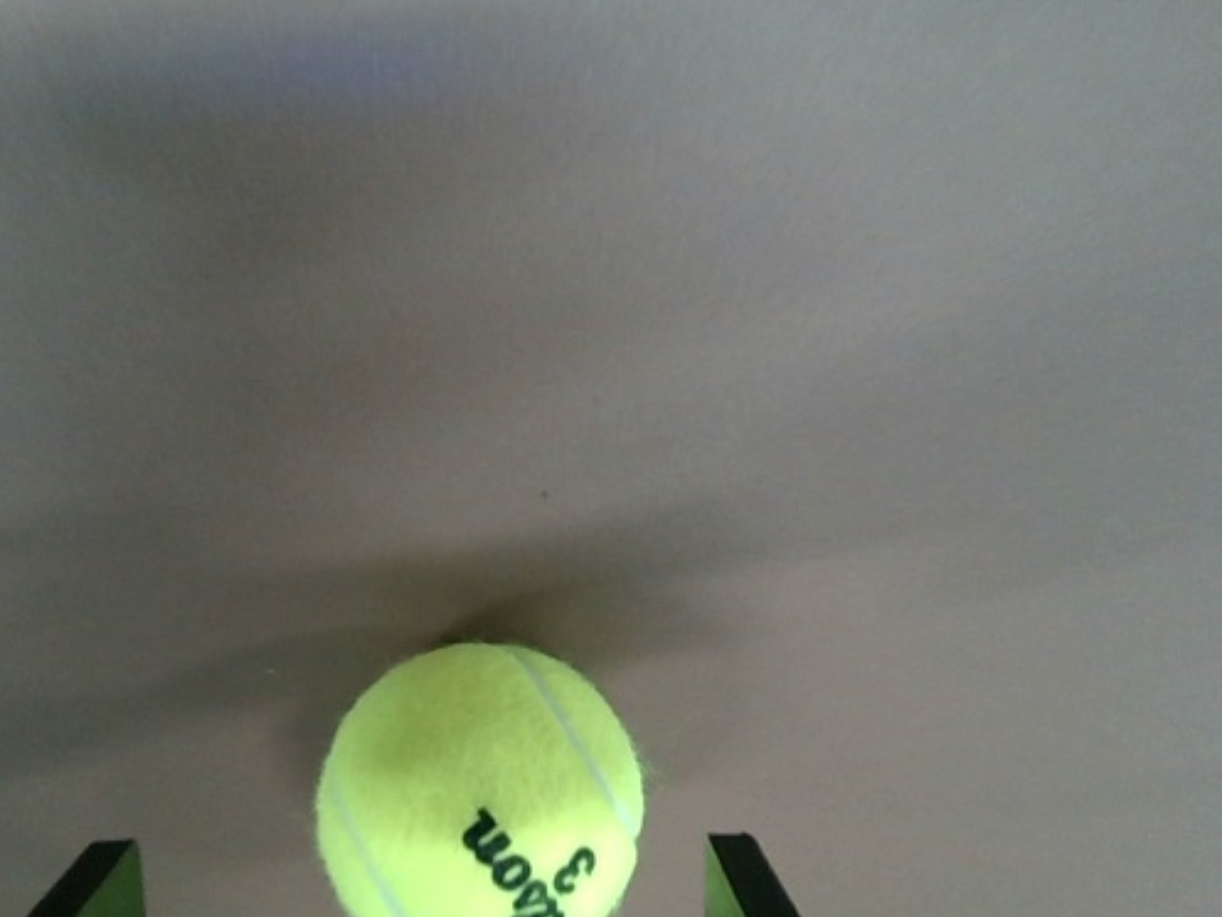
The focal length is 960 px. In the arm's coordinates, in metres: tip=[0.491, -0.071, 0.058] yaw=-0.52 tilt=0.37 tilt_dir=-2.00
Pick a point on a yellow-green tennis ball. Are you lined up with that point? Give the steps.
Yellow-green tennis ball: pixel (479, 787)
Where the gripper would land: (426, 789)
Error right in the image ≈ 0.009 m
Error up in the image ≈ 0.000 m
Image right, in the arm's axes = (cos(yaw), sin(yaw)) = (cos(-0.52), sin(-0.52)) = (0.868, -0.497)
Image up, in the arm's axes = (-sin(yaw), cos(yaw)) = (0.497, 0.868)
Move = error right × image right + error up × image up = 0.009 × (0.868, -0.497) + 0.000 × (0.497, 0.868) = (0.008, -0.004) m
Goal = tip + move = (0.491, -0.071) + (0.008, -0.004) = (0.499, -0.075) m
Distance to move = √(0.008² + (-0.004)²) = 0.009 m
Lined up (within 0.02 m)? 0.009 < 0.02, so yes
